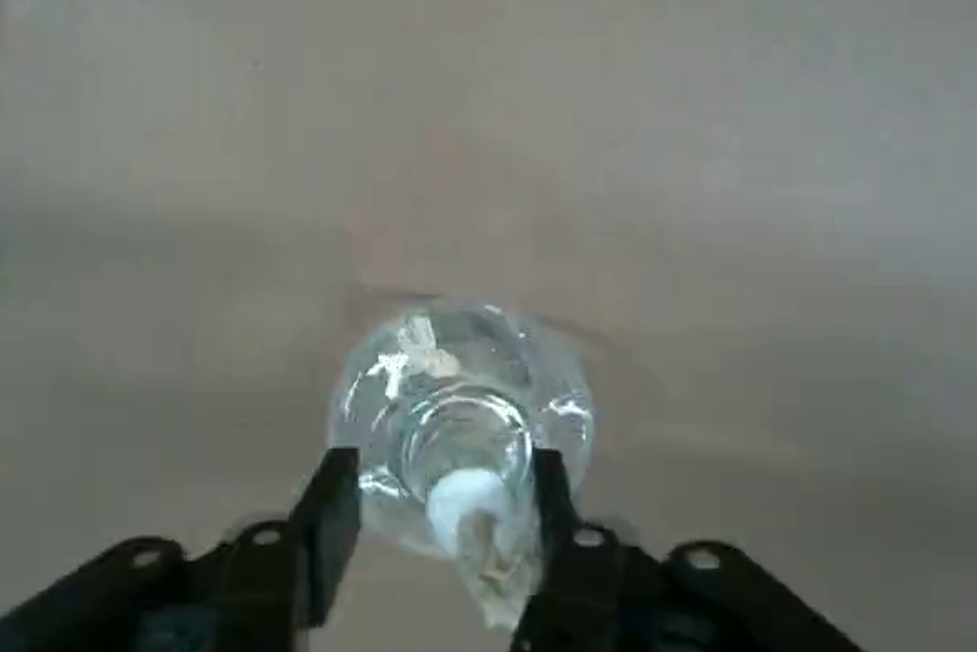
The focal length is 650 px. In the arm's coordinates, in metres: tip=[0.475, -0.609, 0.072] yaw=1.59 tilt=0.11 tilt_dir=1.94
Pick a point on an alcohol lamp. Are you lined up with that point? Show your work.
Alcohol lamp: at (464, 427)
Going straight down, the gripper lands at: (447, 480)
Gap right in the image ≈ 0.004 m
Gap up in the image ≈ 0.010 m
Image right, in the arm's axes = (cos(yaw), sin(yaw)) = (cos(1.59), sin(1.59)) = (-0.019, 1.000)
Image up, in the arm's axes = (-sin(yaw), cos(yaw)) = (-1.000, -0.019)
Move = gap right · image right + gap up · image up = 0.004 · (-0.019, 1.000) + 0.010 · (-1.000, -0.019) = (-0.010, 0.004) m
Target = tip + move = (0.475, -0.609) + (-0.010, 0.004) = (0.465, -0.605) m
Length of the move = √((-0.010)² + 0.004²) = 0.011 m
Lined up (within 0.02 m)? 0.011 < 0.02, so yes
